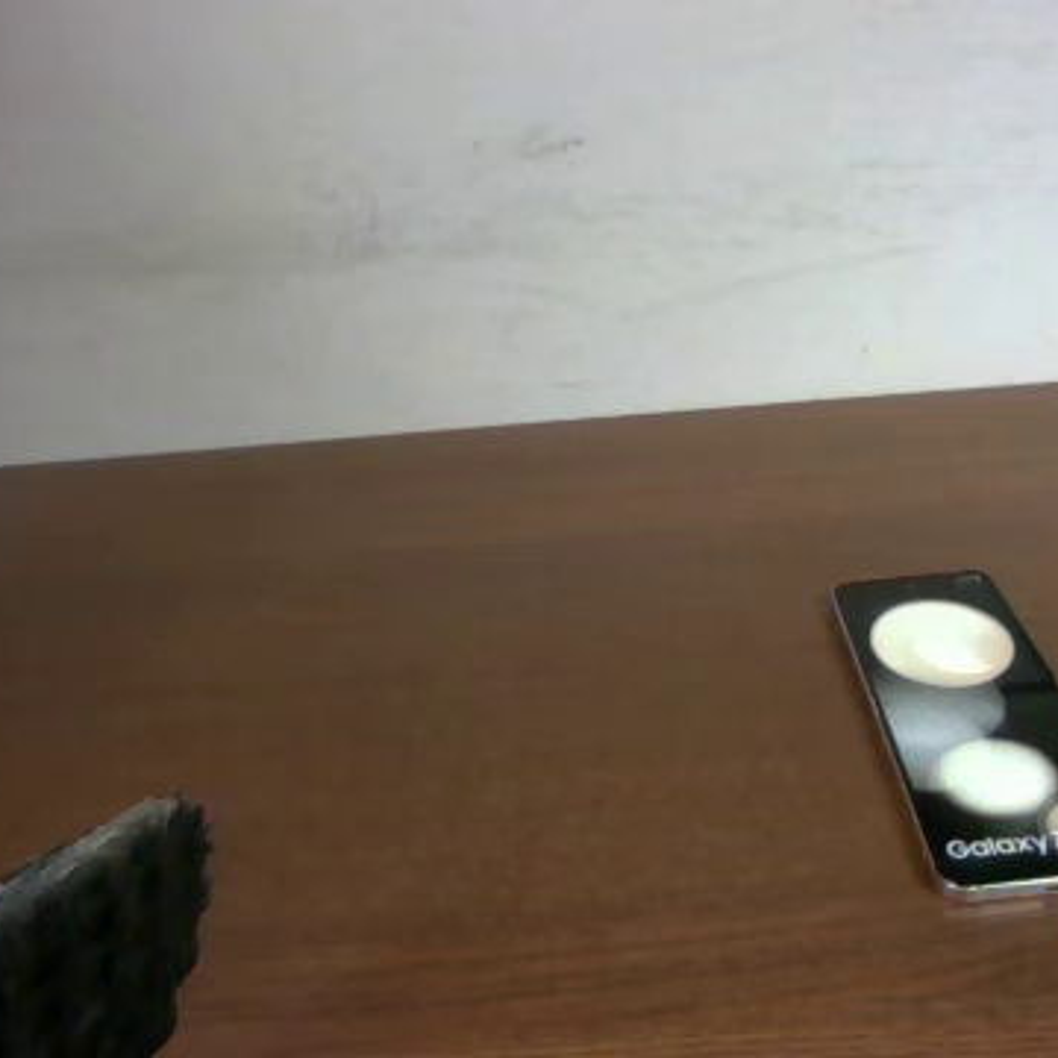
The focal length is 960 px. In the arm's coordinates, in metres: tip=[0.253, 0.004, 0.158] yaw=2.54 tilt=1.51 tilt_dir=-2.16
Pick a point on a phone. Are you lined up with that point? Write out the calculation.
Phone: at (1009, 780)
Going straight down, the gripper lands: below the picture
Offset right in the picture ≈ 0.103 m
Offset up in the picture ≈ 0.172 m
Picture right, in the arm's axes = (cos(yaw), sin(yaw)) = (cos(2.54), sin(2.54)) = (-0.824, 0.566)
Picture up, in the arm's axes = (-sin(yaw), cos(yaw)) = (-0.566, -0.824)
Move = offset right · picture right + offset up · picture up = 0.103 · (-0.824, 0.566) + 0.172 · (-0.566, -0.824) = (-0.182, -0.083) m
Goal = tip + move = (0.253, 0.004) + (-0.182, -0.083) = (0.071, -0.079) m
Length of the move = √((-0.182)² + (-0.083)²) = 0.200 m
Lined up (within 0.02 m)? 0.200 ≥ 0.02, so no
